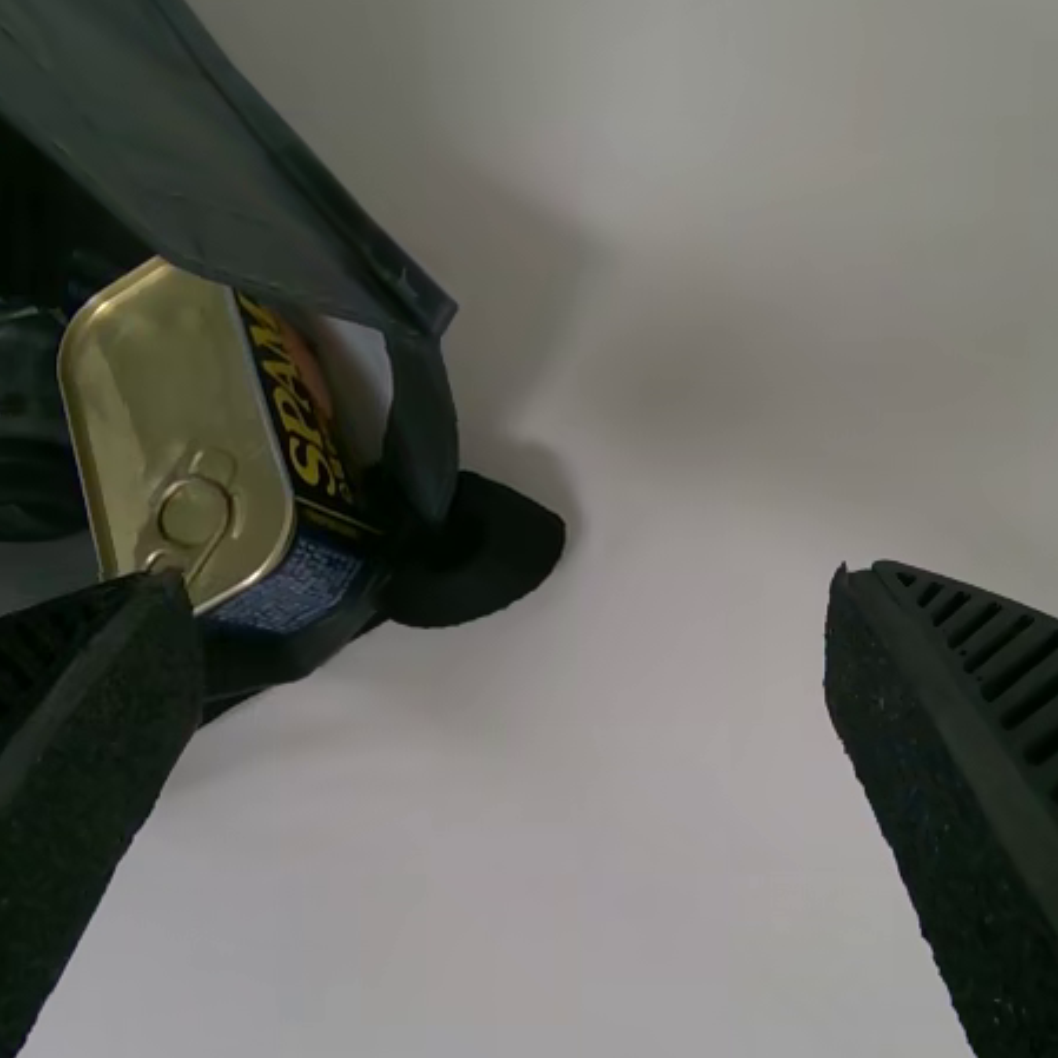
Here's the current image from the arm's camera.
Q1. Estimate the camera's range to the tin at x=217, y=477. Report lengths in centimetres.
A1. That's 22.5 cm.

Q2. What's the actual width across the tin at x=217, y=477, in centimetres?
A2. Looks like 6.6 cm.

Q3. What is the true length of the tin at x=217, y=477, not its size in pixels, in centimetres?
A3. I'd guess 10.4 cm.

